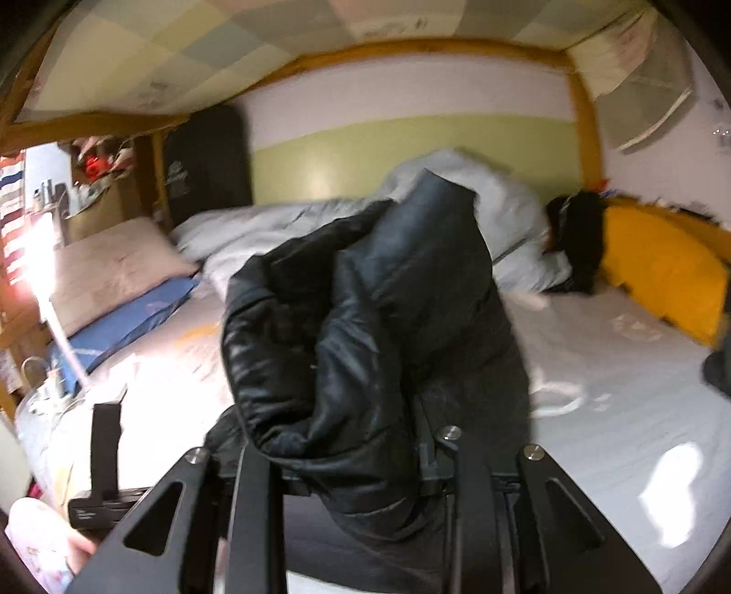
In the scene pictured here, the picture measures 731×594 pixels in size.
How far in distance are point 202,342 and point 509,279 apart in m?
0.79

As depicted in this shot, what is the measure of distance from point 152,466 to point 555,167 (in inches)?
58.17

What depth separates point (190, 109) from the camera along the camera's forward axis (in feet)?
2.77

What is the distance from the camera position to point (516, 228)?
611mm

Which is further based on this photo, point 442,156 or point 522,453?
point 442,156

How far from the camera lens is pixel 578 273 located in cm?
58.9

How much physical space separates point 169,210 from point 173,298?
582 mm

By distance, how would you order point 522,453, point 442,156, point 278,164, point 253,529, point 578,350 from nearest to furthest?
1. point 253,529
2. point 522,453
3. point 578,350
4. point 442,156
5. point 278,164

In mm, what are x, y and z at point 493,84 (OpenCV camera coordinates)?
(515, -884, 748)

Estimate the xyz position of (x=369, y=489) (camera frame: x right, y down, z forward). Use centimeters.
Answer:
(0.2, 5.1, 6.7)

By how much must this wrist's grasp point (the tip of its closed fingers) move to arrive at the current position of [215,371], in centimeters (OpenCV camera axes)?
(-30.4, 9.4, 38.1)

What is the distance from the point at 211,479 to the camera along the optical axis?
0.06 metres

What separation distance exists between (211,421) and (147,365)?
34.0 cm

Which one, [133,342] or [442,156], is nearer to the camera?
[133,342]

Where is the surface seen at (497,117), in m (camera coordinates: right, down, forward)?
(0.524, -0.745, 0.811)

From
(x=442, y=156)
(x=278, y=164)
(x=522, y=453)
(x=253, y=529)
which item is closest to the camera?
(x=253, y=529)

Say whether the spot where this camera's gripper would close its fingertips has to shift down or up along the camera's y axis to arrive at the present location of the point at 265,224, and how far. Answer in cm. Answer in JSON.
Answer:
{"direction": "up", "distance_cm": 32.0}

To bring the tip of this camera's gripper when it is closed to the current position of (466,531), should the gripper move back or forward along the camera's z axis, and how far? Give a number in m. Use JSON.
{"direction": "back", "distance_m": 0.089}

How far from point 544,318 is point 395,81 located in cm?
99.6

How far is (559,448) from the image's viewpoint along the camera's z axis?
23.4cm

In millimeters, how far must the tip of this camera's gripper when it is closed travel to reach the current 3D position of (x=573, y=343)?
466

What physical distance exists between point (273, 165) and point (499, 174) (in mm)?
893

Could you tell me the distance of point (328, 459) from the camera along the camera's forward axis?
0.218 feet

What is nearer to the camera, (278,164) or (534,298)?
(534,298)

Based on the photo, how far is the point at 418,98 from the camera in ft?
2.75

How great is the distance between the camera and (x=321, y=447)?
0.07 m

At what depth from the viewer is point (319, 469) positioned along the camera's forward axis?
0.214 feet
